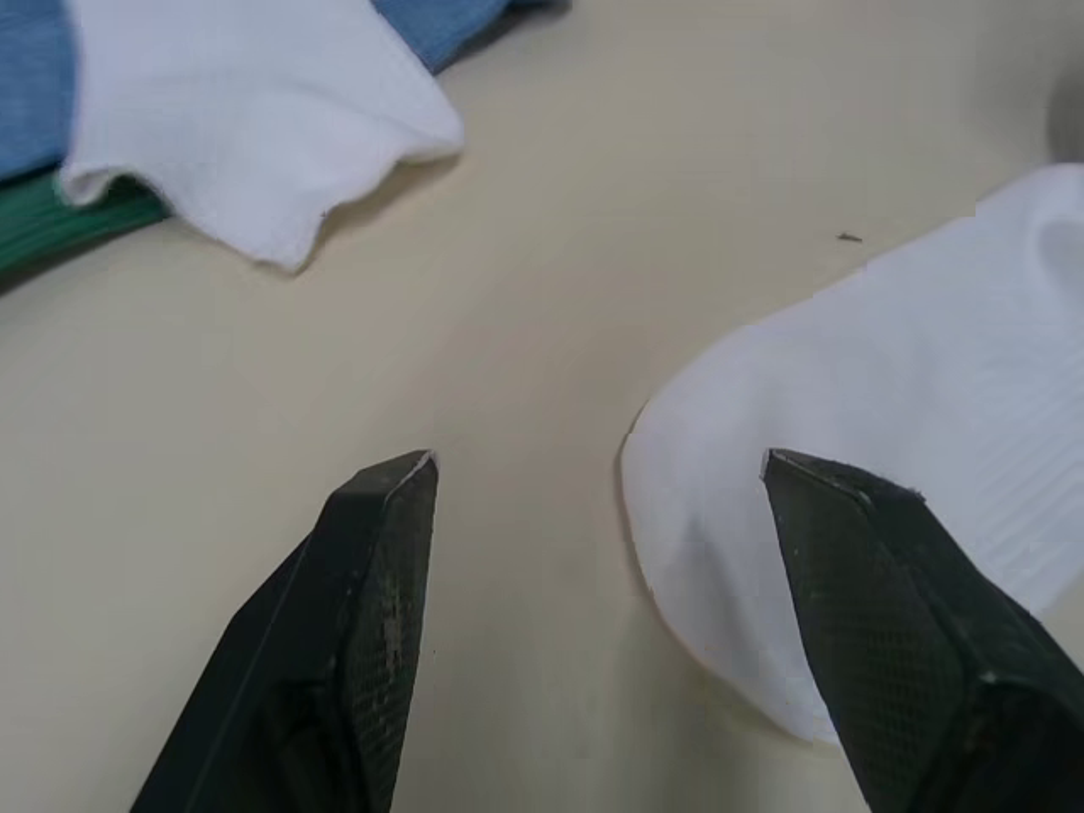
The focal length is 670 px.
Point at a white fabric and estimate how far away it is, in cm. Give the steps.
Location: (261, 110)
Edges: (73, 134), (461, 134)
Span in pixels = 461 − 73 = 388 px
Actual span ≈ 9.8 cm
Depth = focal length × actual span ÷ span in pixels = 670 × 9.8 ÷ 388 = 16.9 cm
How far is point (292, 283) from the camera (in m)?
0.182
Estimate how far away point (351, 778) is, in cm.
6.1
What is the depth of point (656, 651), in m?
0.133
